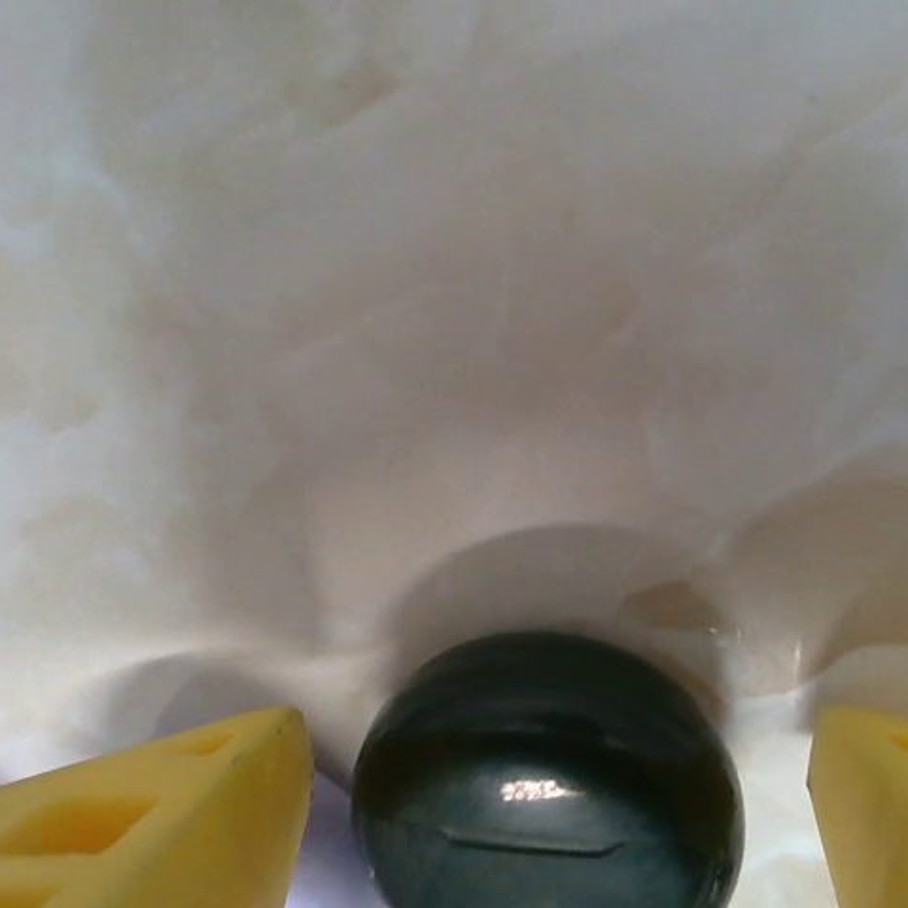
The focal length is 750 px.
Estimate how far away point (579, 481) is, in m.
0.090
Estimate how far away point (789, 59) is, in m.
0.072
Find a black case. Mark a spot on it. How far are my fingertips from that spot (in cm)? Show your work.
Where the fingertips would meet: at (561, 743), depth: about 9.3 cm
Black case: at (547, 804), depth: about 8.4 cm
Forward = object depth - fingertip depth = 8.4 - 9.3 = -0.9 cm
Right of the fingertips: about -0.2 cm
Down from the fingertips: about 0.4 cm
Straight-line distance = sqrt(forward^2 + right^2 + down^2) = sqrt((-0.9)^2 + (-0.2)^2 + 0.4^2) = 1.0 cm
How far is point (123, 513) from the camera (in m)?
0.101
